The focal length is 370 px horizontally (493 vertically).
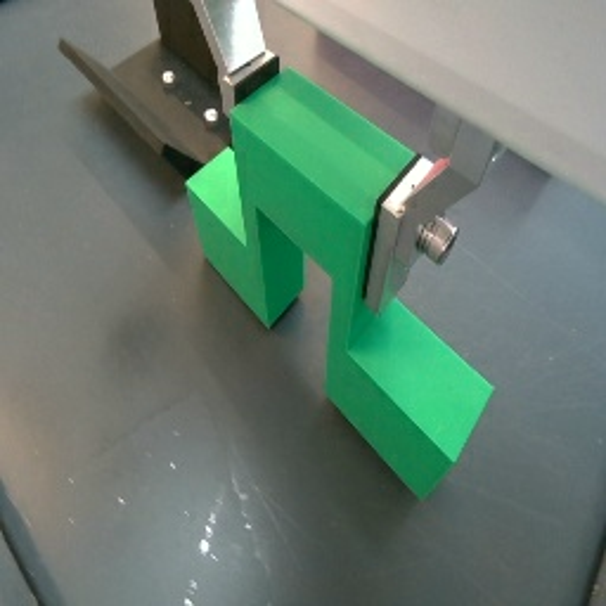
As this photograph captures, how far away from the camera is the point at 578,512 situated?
0.582 feet

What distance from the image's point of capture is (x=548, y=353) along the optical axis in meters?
0.21

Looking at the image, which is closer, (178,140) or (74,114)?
(178,140)

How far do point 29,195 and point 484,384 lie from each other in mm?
286

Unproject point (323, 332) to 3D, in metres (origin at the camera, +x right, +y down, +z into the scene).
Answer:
(0.015, 0.013, 0.213)

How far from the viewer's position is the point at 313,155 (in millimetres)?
122

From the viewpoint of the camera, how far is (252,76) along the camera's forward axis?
13.6cm

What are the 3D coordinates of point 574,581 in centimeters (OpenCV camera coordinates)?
(12.6, 9.4, 16.6)

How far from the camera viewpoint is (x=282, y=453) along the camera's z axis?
0.18 m

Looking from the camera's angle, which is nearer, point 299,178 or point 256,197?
point 299,178

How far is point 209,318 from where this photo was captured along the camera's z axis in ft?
0.70

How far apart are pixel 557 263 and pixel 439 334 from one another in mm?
96

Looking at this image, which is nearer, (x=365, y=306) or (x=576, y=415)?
(x=365, y=306)

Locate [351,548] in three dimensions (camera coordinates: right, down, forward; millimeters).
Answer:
(25, 84, 168)

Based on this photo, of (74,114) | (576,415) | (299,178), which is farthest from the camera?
(74,114)

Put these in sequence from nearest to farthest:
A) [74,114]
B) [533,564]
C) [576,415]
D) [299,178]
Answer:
[299,178]
[533,564]
[576,415]
[74,114]

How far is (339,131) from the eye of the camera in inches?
5.00

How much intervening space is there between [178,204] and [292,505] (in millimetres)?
162

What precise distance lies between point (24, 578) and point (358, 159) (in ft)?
0.61

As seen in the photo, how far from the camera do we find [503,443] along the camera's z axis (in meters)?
0.19

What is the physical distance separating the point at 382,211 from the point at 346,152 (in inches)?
0.95

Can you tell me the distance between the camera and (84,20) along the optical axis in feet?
1.10

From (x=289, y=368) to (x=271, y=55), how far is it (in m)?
0.12
